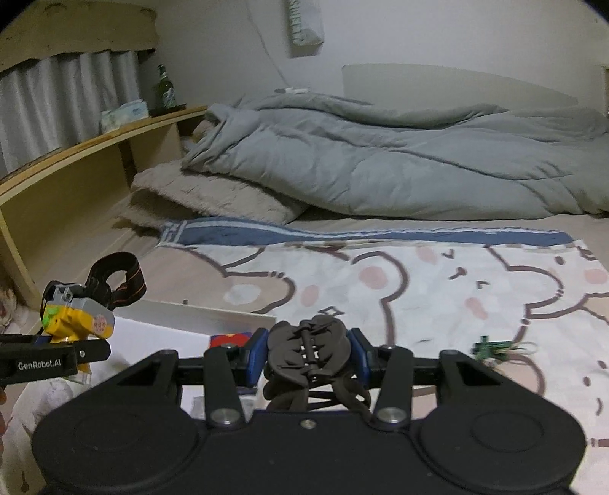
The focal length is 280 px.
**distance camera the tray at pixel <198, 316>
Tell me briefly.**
The tray at pixel <198, 316> sits 37.8 cm from the camera.

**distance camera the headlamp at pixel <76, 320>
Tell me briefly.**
The headlamp at pixel <76, 320> sits 16.7 cm from the camera.

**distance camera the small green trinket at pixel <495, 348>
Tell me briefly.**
The small green trinket at pixel <495, 348> sits 28.8 cm from the camera.

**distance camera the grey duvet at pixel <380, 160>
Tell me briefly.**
The grey duvet at pixel <380, 160> sits 67.2 cm from the camera.

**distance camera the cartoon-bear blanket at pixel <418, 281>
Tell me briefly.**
The cartoon-bear blanket at pixel <418, 281> sits 42.2 cm from the camera.

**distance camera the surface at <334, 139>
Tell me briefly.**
The surface at <334, 139> sits 72.9 cm from the camera.

